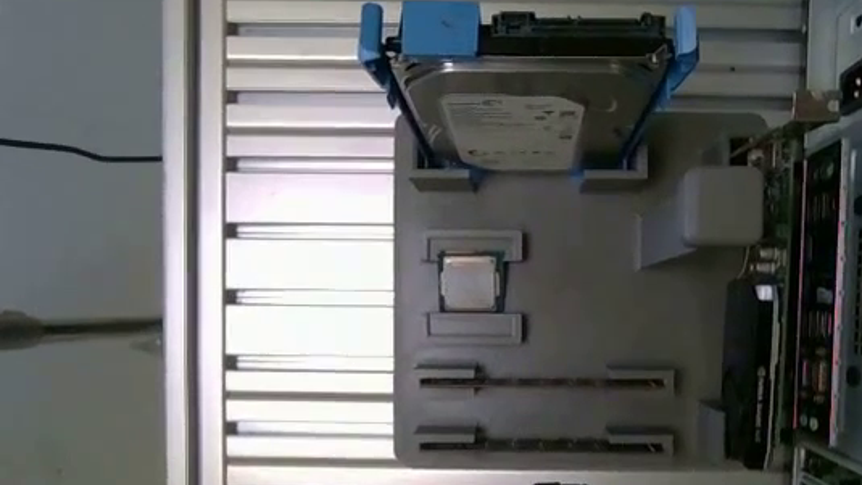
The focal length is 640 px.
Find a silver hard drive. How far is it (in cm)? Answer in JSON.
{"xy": [516, 121], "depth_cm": 27.8}
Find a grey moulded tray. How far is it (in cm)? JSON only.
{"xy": [596, 260], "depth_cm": 36.8}
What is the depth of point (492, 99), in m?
0.25
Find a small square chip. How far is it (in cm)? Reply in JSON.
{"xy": [468, 279], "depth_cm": 36.0}
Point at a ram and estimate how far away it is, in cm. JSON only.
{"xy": [545, 377], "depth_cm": 36.9}
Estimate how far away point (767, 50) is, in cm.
37.1
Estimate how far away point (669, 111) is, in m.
0.37
